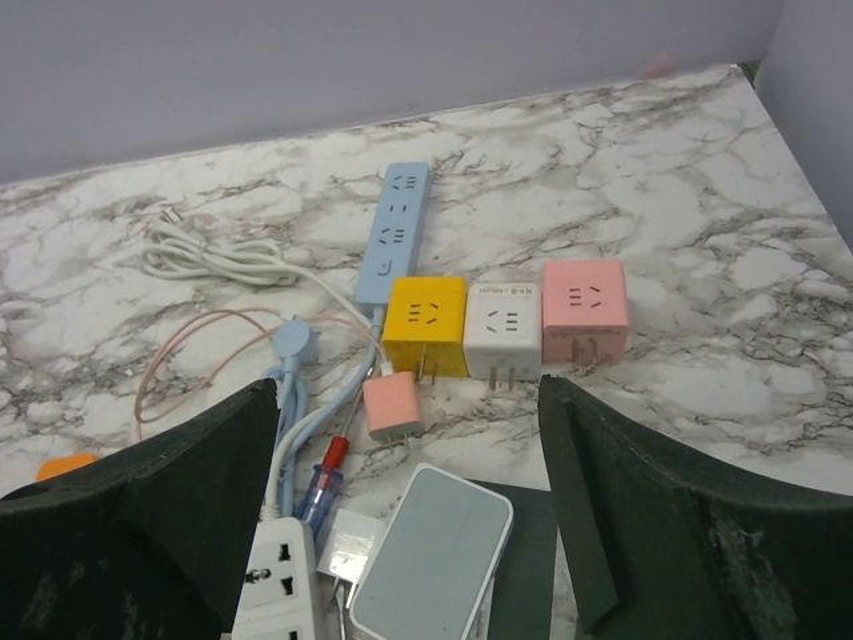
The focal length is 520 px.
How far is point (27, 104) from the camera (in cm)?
60.0
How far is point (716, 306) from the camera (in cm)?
42.3
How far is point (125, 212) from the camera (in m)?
0.613
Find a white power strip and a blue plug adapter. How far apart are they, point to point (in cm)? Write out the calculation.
White power strip: at (280, 600), depth ≈ 31.4 cm
Blue plug adapter: at (404, 200), depth ≈ 50.5 cm
Offset across the image ≈ 29.4 cm
Depth offset = 50.5 − 31.4 = 19.1 cm
Total distance = √(offset across the image² + depth offset²) = √(29.4² + 19.1²) = 35.1 cm
